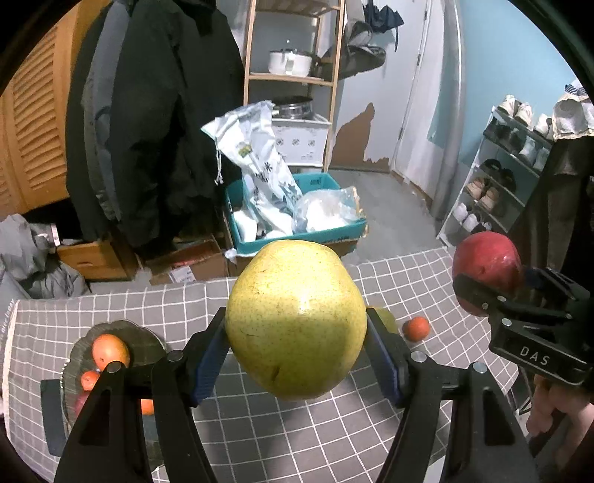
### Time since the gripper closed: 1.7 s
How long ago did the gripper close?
The gripper closed 1.7 seconds ago.

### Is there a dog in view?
No

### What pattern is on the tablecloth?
Checked

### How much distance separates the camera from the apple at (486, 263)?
12.1 cm.

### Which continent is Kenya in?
Africa

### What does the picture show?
A black gripper holds a large yellow-green fruit over a table in a cluttered room, with coats, shelves and a shoe rack around it.

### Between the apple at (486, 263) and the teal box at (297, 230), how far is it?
48.1 cm.

